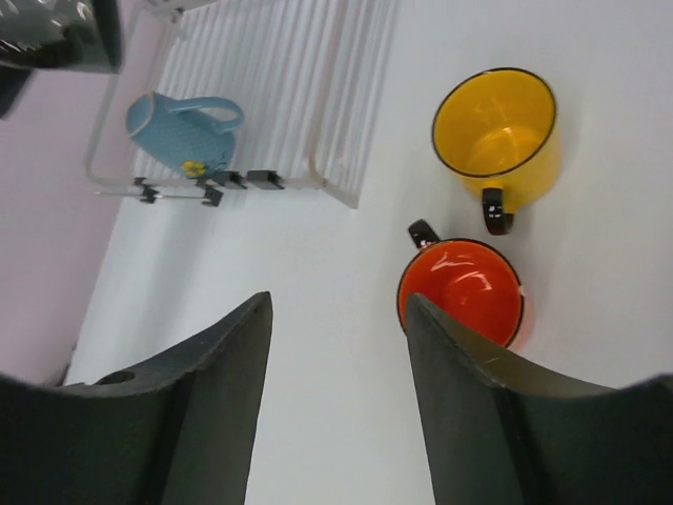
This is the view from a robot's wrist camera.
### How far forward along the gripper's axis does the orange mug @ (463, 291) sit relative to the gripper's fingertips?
Looks like 0.110 meters.

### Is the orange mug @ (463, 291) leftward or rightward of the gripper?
Right, I think.

